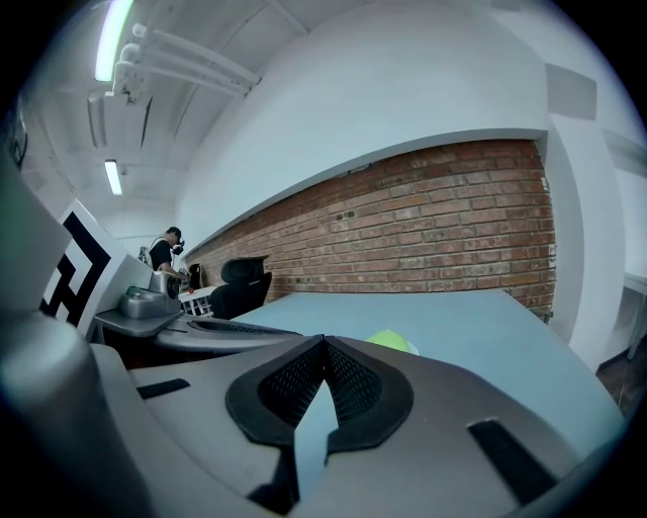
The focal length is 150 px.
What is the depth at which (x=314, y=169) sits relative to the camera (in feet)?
2.336

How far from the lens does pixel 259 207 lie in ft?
3.422

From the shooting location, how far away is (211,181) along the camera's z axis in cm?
140.8

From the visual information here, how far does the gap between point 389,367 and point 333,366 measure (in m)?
0.043

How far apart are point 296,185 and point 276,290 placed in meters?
0.802

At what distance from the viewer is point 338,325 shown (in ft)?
1.703

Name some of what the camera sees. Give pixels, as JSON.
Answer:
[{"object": "vegetable", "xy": [389, 341]}]

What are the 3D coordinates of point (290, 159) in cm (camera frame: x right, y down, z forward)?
(-20.5, -58.4, 78.3)

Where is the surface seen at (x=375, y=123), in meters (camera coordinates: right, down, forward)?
(0.218, -0.598, 0.523)

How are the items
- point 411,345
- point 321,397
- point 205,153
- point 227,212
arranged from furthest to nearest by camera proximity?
point 205,153
point 227,212
point 411,345
point 321,397

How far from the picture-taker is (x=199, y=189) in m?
1.671

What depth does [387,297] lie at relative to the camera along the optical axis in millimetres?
674

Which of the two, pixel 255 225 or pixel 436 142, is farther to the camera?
pixel 255 225

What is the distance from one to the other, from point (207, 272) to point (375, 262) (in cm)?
257.2

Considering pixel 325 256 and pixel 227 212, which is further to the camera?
pixel 227 212

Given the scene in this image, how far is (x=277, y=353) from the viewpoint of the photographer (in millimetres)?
77

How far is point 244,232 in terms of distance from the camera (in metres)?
1.342

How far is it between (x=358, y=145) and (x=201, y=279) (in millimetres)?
3132
